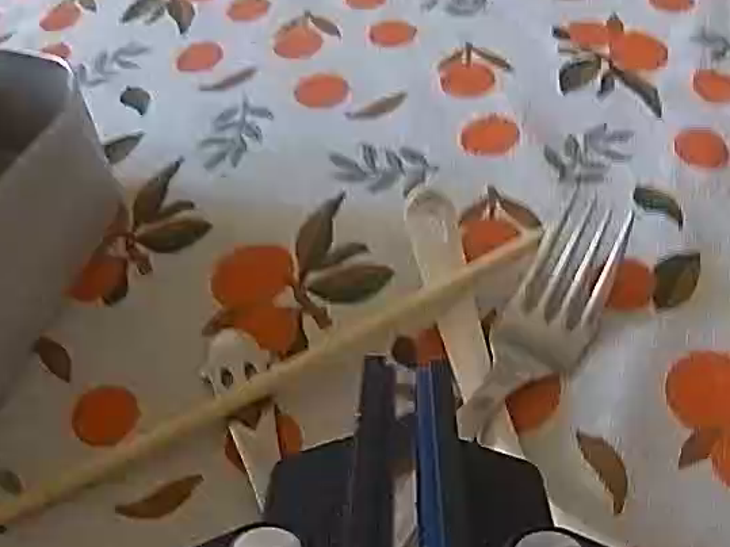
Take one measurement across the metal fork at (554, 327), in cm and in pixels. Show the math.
True span ≈ 2.7 cm
Endpoints: (509, 302), (588, 346)
Span in pixels = sqrt((588 - 509)^2 + (346 - 302)^2) = 90 px
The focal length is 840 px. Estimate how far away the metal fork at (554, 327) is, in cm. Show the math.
Depth = focal length * true span / span in pixels = 840 * 2.7 / 90 = 25.2 cm
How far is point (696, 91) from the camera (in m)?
0.31
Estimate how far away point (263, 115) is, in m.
0.32
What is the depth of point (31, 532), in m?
0.20
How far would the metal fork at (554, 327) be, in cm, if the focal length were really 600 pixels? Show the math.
Depth = focal length * true span / span in pixels = 600 * 2.7 / 90 = 18.0 cm
